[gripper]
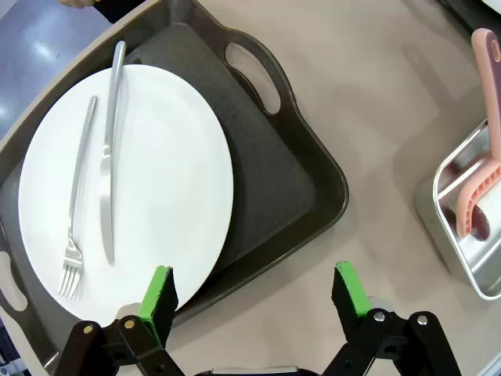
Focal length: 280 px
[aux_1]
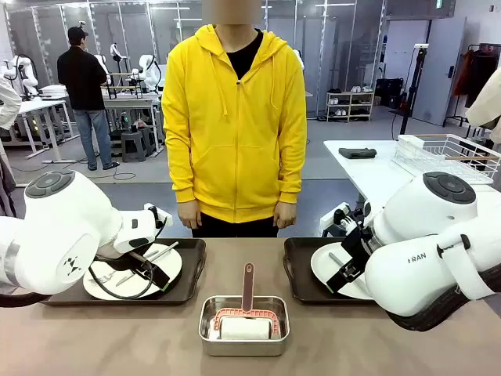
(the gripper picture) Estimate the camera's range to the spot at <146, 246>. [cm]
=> 23.8 cm
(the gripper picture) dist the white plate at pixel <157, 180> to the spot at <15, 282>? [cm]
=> 24.1 cm
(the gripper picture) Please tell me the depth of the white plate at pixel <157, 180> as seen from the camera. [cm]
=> 24.3 cm
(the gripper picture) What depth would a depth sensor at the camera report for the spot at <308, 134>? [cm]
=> 21.8 cm
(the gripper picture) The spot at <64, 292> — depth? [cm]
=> 23.6 cm
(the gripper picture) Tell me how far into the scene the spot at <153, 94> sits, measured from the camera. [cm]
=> 24.4 cm
